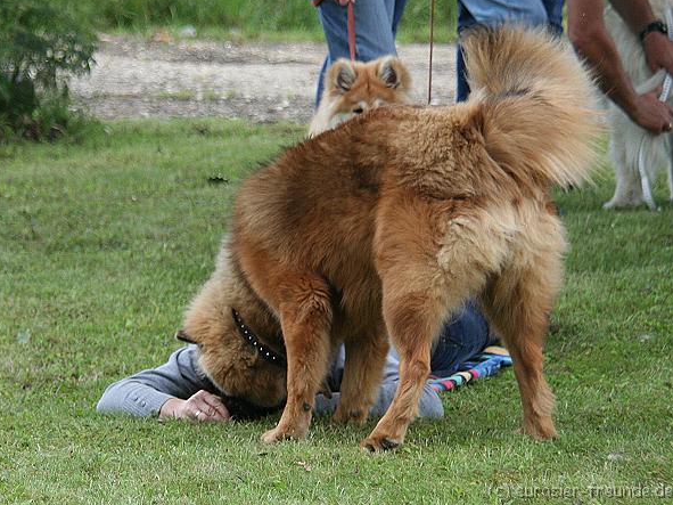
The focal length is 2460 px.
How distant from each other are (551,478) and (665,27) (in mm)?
8478

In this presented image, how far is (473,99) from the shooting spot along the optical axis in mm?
8508

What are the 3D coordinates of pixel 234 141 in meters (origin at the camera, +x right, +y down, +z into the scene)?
(-0.91, -0.98, 21.91)

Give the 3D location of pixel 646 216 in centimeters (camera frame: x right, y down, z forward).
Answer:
(205, -24, 1630)

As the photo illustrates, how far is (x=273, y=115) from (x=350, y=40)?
1126cm

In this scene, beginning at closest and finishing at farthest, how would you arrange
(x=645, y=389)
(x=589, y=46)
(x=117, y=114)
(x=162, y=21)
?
(x=645, y=389) < (x=589, y=46) < (x=117, y=114) < (x=162, y=21)

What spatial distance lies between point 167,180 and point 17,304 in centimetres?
578

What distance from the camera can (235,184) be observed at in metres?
18.7

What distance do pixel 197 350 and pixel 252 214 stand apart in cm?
76

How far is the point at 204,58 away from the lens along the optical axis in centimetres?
3198

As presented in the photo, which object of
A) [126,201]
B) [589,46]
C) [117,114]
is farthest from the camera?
[117,114]

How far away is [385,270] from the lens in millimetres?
8195

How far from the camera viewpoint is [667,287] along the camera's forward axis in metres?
13.4

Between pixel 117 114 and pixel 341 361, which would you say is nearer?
pixel 341 361

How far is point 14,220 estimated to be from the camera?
668 inches

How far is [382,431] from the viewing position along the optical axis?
8.19m

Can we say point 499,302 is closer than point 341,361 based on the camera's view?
Yes

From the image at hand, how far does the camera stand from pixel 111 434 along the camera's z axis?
9.04 meters

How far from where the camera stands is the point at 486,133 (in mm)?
8172

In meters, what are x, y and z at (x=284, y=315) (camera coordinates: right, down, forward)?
(-0.19, 0.23, 8.86)

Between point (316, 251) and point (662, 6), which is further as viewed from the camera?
point (662, 6)

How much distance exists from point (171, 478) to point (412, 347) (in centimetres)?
95

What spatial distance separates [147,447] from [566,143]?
71.8 inches
